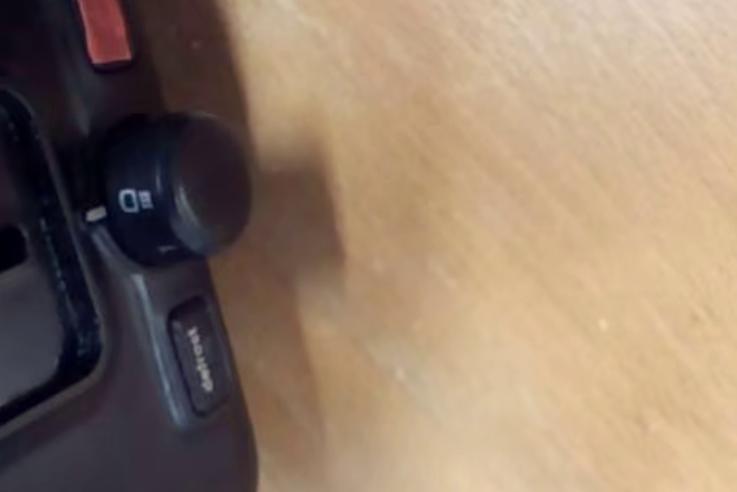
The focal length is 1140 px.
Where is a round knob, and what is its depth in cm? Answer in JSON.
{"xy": [179, 171], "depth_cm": 27.4}
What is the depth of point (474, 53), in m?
0.297
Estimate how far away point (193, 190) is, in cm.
27.7
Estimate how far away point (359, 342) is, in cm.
34.9
